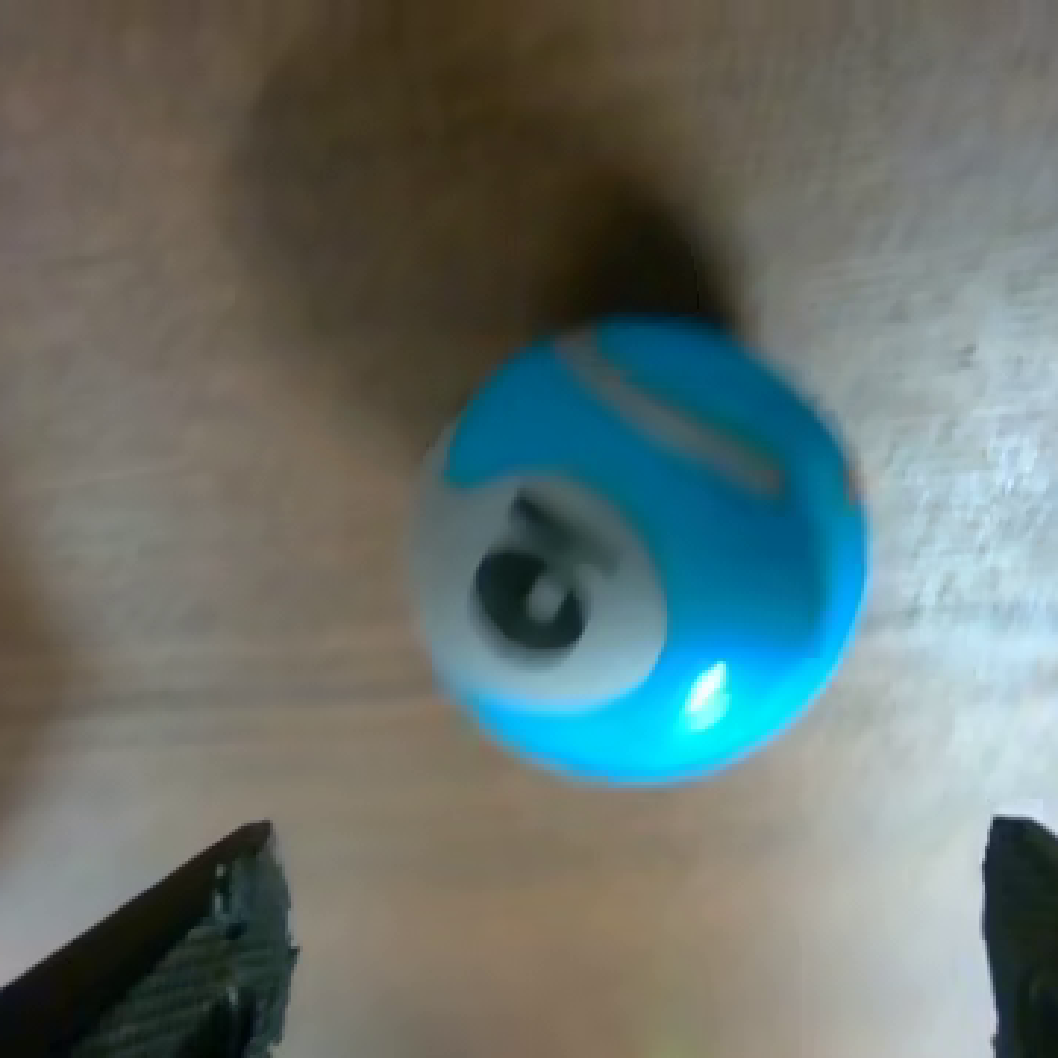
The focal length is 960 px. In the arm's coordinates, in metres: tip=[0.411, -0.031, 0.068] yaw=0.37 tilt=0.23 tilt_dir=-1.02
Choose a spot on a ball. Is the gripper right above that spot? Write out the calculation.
Ball: at (642, 551)
Going straight down, the gripper lands at: (604, 733)
Error right in the image ≈ 0.005 m
Error up in the image ≈ 0.021 m
Image right, in the arm's axes = (cos(yaw), sin(yaw)) = (cos(0.37), sin(0.37)) = (0.932, 0.362)
Image up, in the arm's axes = (-sin(yaw), cos(yaw)) = (-0.362, 0.932)
Move = error right × image right + error up × image up = 0.005 × (0.932, 0.362) + 0.021 × (-0.362, 0.932) = (-0.003, 0.021) m
New position = tip + move = (0.411, -0.031) + (-0.003, 0.021) = (0.408, -0.010) m
Distance to move = √((-0.003)² + 0.021²) = 0.021 m
Lined up (within 0.02 m)? 0.021 ≥ 0.02, so no
